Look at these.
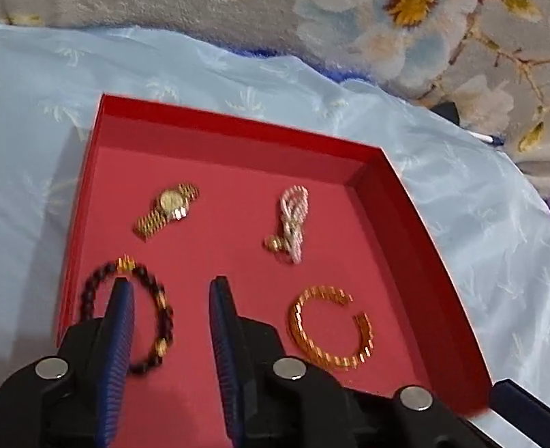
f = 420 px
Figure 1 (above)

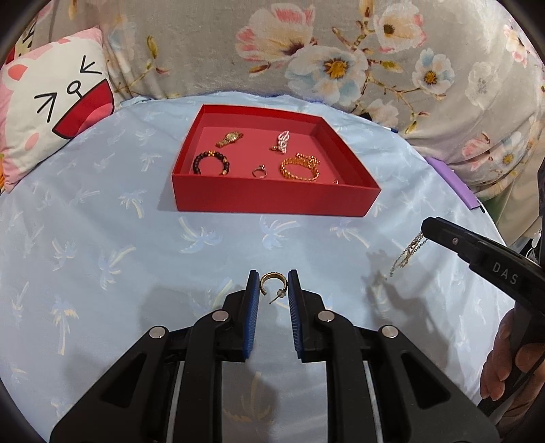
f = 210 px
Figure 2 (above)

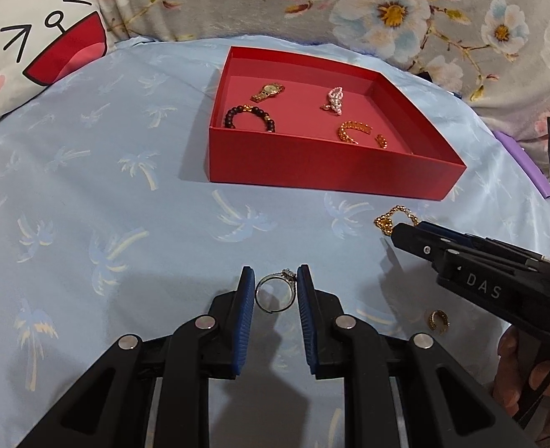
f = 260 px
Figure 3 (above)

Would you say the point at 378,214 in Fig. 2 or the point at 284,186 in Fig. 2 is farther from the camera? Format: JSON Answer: {"estimate": "point at 378,214 in Fig. 2"}
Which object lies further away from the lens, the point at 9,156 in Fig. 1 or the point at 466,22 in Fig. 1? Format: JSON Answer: {"estimate": "point at 466,22 in Fig. 1"}
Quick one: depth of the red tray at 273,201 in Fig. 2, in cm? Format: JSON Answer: {"estimate_cm": 22.4}
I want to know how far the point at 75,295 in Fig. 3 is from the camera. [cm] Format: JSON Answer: {"estimate_cm": 11.7}
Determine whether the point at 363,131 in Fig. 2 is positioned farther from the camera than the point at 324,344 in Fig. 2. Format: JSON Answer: {"estimate": true}
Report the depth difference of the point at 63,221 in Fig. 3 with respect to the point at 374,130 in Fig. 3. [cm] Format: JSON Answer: {"estimate_cm": -15.7}
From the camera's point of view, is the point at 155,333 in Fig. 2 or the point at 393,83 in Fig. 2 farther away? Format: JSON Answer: {"estimate": "point at 393,83 in Fig. 2"}
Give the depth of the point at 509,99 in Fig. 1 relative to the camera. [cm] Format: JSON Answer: {"estimate_cm": 53.6}
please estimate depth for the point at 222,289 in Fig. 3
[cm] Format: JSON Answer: {"estimate_cm": 14.3}
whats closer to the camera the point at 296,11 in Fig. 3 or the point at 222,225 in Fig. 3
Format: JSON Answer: {"estimate": "point at 222,225 in Fig. 3"}
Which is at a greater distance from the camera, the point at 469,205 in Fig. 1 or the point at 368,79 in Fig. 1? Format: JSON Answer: {"estimate": "point at 368,79 in Fig. 1"}
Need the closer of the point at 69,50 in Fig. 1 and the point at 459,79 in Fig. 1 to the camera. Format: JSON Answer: {"estimate": "point at 69,50 in Fig. 1"}
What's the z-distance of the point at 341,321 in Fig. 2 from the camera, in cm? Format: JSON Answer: {"estimate_cm": 7.3}
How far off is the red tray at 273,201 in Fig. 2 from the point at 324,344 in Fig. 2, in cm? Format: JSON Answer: {"estimate_cm": 17.2}
